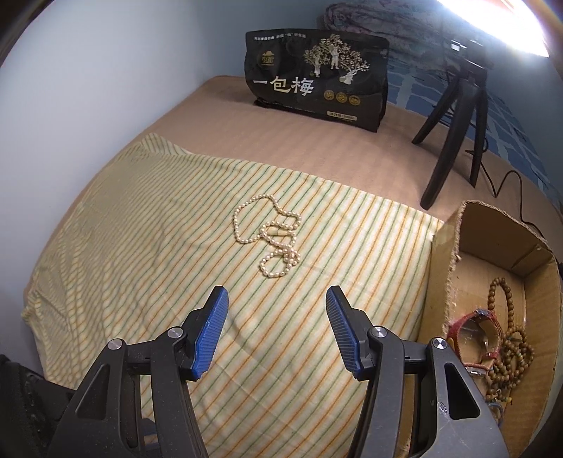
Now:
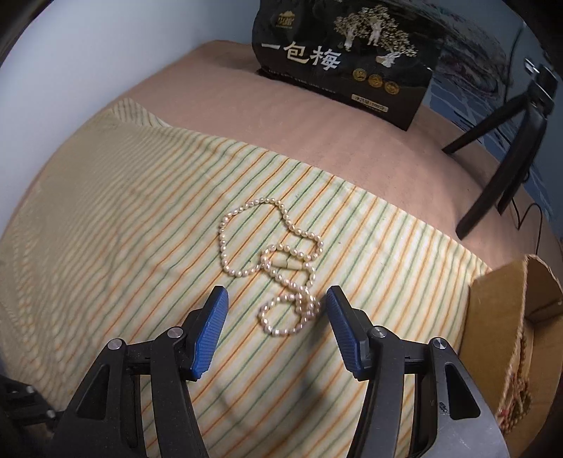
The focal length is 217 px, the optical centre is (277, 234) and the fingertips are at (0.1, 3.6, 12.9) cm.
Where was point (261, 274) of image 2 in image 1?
[261, 240]
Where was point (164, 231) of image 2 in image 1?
[196, 222]
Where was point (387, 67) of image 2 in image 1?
[348, 84]
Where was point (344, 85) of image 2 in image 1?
[320, 105]
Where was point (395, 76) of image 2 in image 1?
[355, 90]
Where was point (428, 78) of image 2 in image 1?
[382, 85]
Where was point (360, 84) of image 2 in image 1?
[331, 102]
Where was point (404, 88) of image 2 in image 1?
[363, 98]
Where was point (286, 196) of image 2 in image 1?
[277, 192]
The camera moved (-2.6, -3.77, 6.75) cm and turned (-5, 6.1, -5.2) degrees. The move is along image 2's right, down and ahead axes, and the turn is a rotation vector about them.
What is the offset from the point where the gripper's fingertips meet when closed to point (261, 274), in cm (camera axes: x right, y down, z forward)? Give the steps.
Match in image 1: (261, 240)
Lens distortion: small
Without the rotation = (261, 240) rotated by (5, -6.1, 5.2) degrees = (238, 218)
Parallax in y = 218 − 274 = -56 px
Pixels from centre = 218 − 234 = -16 px
Depth = (focal length × move down − pixels from centre × move ahead) ÷ parallax = (217 × (-3.77) − (-16) × 6.75) ÷ (-56) = (-818.09 − (-108)) ÷ (-56) = -710.09 ÷ (-56) = 12.7 cm
Right of the camera = (x − centre x) × depth ÷ focal length = (261 − 277) × 12.7 ÷ 217 = -0.9 cm
Down from the camera = (y − centre y) × depth ÷ focal length = (274 − 234) × 12.7 ÷ 217 = 2.3 cm
Offset = (right, down, depth) − fingertips = (-0.9, 2.3, 12.7) − (0.1, 3.6, 12.9) = (-1.0, -1.3, -0.2) cm
Is that point where the fingertips would close? maybe
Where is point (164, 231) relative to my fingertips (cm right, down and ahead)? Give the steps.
Match in image 1: (196, 222)
Lens distortion: significant, but it mostly cancels in the depth
Without the rotation = (196, 222) rotated by (5, -6.1, 5.2) degrees = (170, 193)
Parallax in y = 193 − 231 = -38 px
Pixels from centre = 193 − 234 = -41 px
Depth = (focal length × move down − pixels from centre × move ahead) ÷ parallax = (217 × (-3.77) − (-41) × 6.75) ÷ (-38) = (-818.09 − (-276.75)) ÷ (-38) = -541.34 ÷ (-38) = 14.2 cm
Right of the camera ≈ -8.2 cm
Down from the camera ≈ -0.2 cm
Offset = (right, down, depth) − fingertips = (-8.2, -0.2, 14.2) − (0.1, 3.6, 12.9) = (-8.3, -3.8, 1.3) cm
Is that point where the fingertips would close? no
